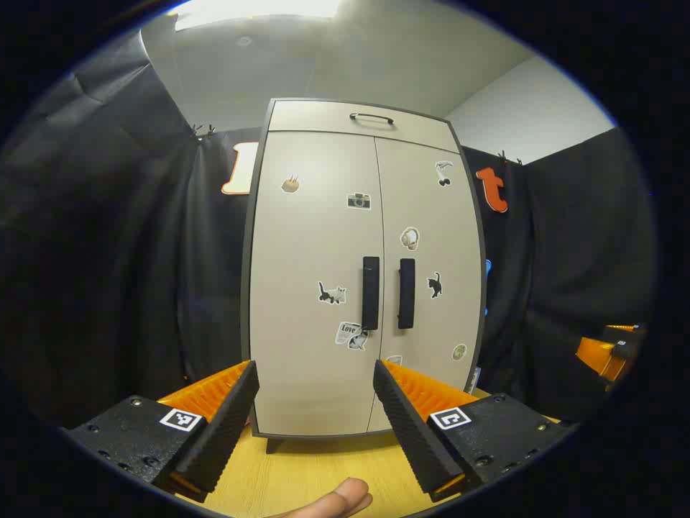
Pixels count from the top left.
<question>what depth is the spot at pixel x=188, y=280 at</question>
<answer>approx. 74.0 cm</answer>
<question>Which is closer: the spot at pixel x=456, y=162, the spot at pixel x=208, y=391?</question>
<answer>the spot at pixel x=208, y=391</answer>
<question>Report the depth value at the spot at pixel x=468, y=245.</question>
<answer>approx. 44.7 cm</answer>
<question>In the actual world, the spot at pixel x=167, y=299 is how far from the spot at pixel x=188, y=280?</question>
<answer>approx. 12.9 cm</answer>
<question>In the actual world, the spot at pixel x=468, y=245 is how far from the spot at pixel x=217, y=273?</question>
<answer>approx. 81.7 cm</answer>
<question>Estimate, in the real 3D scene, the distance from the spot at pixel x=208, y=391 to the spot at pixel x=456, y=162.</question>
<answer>approx. 62.5 cm</answer>
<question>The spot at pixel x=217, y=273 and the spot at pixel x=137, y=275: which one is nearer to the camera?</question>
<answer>the spot at pixel x=137, y=275</answer>
